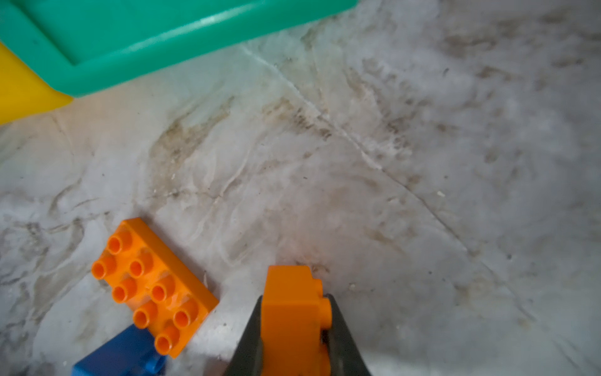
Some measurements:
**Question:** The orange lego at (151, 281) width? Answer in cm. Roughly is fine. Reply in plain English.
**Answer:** Edge to edge, the orange lego at (151, 281) spans 3 cm.

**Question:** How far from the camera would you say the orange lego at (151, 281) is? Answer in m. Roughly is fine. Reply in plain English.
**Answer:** The orange lego at (151, 281) is at a depth of 0.11 m.

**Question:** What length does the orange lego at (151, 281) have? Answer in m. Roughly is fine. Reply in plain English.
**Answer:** The real-world length of the orange lego at (151, 281) comes to approximately 0.06 m.

